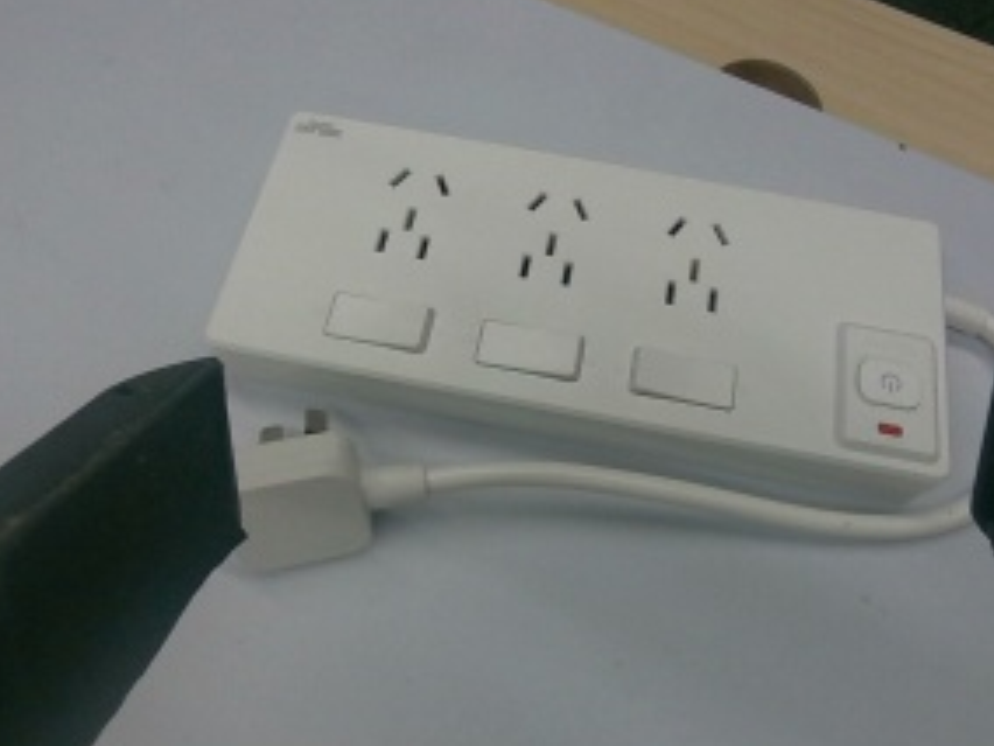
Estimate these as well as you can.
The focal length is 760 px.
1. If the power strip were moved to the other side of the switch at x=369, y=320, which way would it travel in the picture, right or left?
left
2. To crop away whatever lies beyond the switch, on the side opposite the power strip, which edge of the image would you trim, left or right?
left
